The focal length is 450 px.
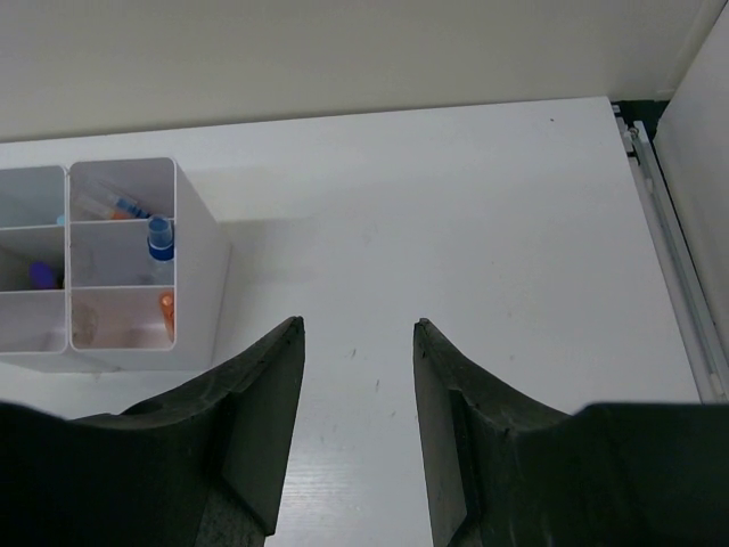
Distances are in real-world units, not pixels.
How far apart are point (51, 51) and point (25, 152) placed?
0.178 metres

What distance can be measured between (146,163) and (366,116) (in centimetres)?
26.4

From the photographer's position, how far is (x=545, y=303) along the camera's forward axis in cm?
41.3

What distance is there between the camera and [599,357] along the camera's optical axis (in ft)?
1.267

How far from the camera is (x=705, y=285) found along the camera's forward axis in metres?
0.433

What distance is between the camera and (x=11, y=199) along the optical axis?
0.411m

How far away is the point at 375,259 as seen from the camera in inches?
17.82

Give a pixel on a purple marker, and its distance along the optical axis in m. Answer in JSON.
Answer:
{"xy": [42, 274], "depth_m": 0.373}

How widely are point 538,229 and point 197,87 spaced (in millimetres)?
409

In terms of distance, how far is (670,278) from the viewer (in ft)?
1.356

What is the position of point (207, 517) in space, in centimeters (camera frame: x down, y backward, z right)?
(3.9, -6.9, -2.6)

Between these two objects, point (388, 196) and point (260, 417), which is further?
point (388, 196)

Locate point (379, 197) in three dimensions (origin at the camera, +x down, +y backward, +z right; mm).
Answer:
(-78, -485, 6)

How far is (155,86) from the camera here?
0.507m

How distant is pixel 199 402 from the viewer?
0.256ft

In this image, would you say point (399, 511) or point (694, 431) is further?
point (399, 511)

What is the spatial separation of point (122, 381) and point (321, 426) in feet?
0.663
